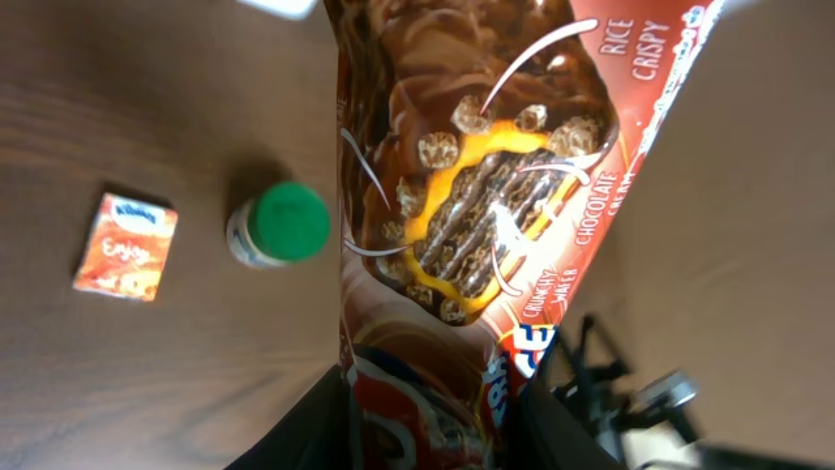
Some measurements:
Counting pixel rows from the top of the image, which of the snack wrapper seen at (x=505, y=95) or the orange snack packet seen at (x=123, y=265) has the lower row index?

the snack wrapper

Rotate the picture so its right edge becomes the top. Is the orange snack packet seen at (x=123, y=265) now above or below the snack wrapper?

below

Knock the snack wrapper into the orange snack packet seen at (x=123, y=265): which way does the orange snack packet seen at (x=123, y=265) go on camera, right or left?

left

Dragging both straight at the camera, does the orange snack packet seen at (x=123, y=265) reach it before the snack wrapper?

no

